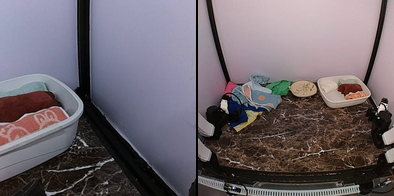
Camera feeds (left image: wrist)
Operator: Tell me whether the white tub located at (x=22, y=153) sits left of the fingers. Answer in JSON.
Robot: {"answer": true}
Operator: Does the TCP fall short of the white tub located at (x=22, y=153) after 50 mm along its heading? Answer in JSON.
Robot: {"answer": true}
